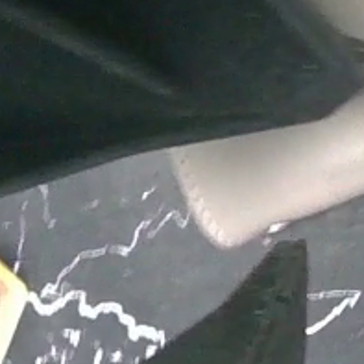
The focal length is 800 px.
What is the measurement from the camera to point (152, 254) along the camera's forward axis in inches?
8.74

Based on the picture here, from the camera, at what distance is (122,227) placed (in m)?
0.227

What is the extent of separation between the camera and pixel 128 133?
12.5 cm

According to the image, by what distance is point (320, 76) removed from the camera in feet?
0.424

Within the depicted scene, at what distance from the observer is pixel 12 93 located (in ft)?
0.370

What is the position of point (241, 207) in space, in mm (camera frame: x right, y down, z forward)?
(14, 6, 178)

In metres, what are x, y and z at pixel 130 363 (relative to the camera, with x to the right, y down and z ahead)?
(-0.013, 0.052, 0.237)

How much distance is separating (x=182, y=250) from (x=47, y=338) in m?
0.064

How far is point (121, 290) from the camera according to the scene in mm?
232

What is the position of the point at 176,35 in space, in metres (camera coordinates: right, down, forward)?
(0.000, -0.020, 0.114)

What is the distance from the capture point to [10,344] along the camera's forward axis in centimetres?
26.7

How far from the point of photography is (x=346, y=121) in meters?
0.158

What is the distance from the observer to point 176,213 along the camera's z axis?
8.41 inches
